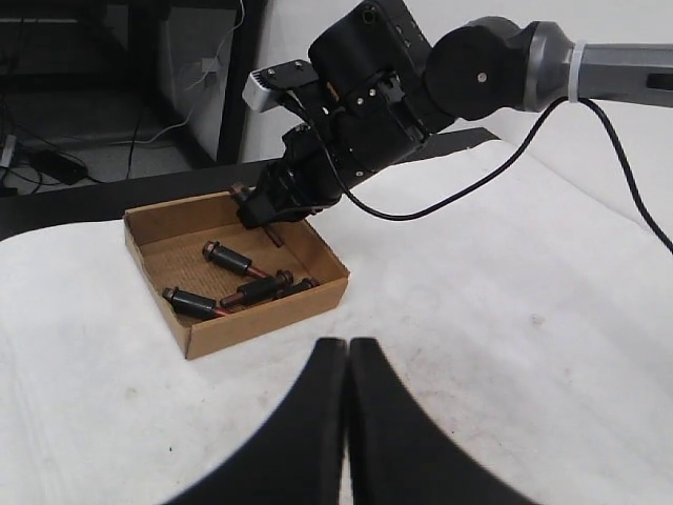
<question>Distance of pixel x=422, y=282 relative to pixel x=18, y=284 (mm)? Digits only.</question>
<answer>376</answer>
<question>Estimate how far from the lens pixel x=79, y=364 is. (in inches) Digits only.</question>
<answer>15.4</answer>
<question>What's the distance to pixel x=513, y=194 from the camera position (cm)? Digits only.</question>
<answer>76.2</answer>
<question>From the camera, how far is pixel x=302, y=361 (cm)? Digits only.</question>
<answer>44.0</answer>
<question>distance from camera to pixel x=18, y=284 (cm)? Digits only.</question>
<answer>43.3</answer>
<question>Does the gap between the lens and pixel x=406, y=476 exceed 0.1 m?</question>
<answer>Nope</answer>
